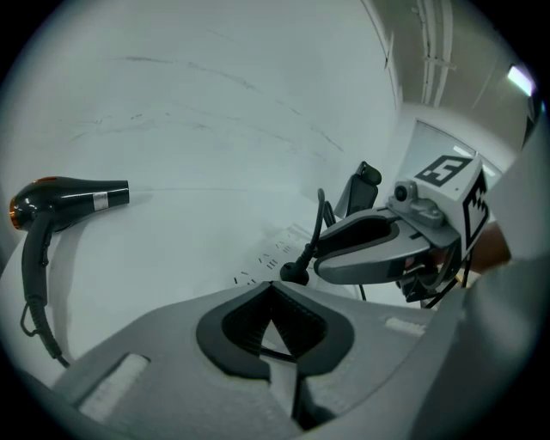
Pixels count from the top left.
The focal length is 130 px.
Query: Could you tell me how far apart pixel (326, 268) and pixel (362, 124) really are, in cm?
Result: They're about 108.4 centimeters apart.
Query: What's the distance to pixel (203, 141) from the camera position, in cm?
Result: That's 27.6 centimeters.
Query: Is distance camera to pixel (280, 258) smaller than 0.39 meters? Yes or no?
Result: yes
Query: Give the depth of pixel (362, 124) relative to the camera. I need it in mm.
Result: Pixel (362, 124) sits about 686 millimeters away.
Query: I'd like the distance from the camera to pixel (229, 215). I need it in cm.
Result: 27.1 centimeters, roughly.
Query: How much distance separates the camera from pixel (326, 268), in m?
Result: It's about 0.104 meters away.
